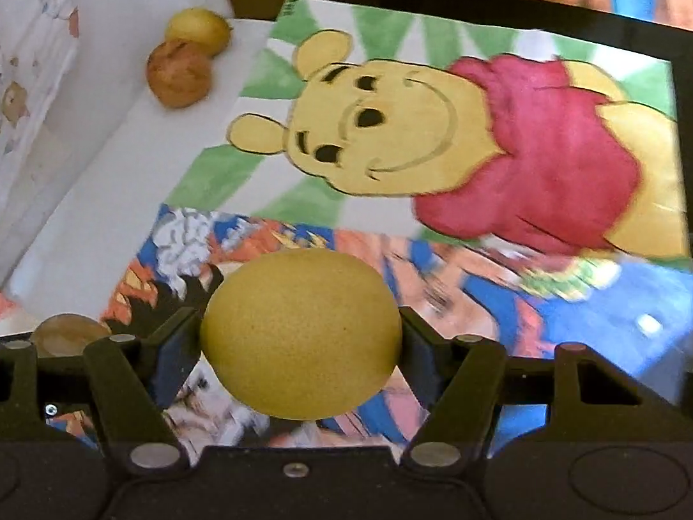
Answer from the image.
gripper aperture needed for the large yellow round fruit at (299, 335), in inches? Edge to edge, the large yellow round fruit at (299, 335) spans 2.0 inches.
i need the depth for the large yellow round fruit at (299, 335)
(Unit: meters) The estimated depth of the large yellow round fruit at (299, 335) from the camera is 0.108 meters.
